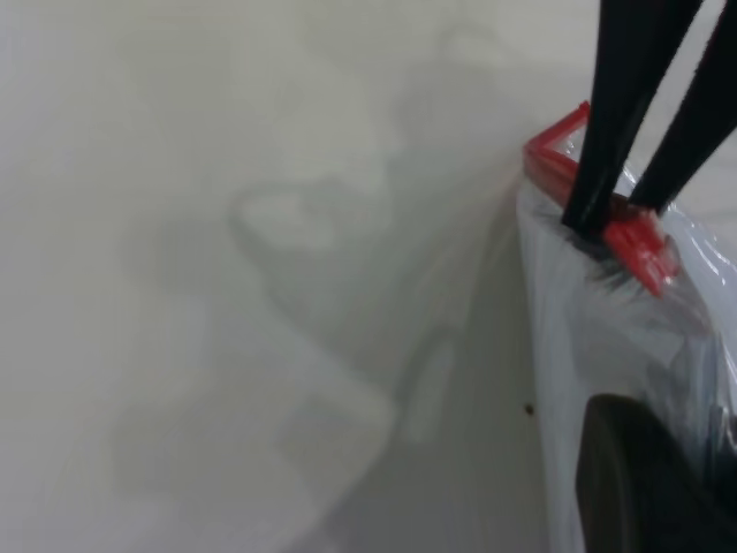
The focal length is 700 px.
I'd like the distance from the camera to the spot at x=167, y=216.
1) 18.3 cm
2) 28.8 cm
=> 2
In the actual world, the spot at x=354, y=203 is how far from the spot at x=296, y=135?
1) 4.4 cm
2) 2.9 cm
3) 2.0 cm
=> 1
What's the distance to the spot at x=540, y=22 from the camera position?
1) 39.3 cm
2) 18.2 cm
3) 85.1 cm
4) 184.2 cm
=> 1
